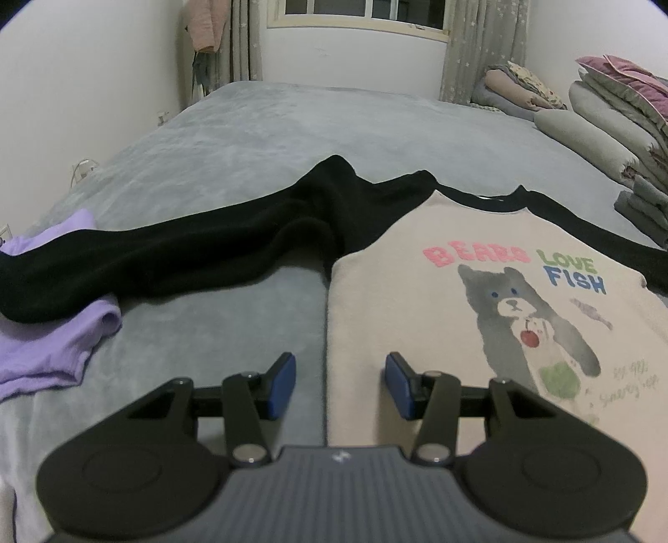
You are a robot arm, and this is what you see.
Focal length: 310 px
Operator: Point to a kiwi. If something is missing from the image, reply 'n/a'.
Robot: n/a
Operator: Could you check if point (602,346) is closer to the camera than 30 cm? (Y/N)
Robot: Y
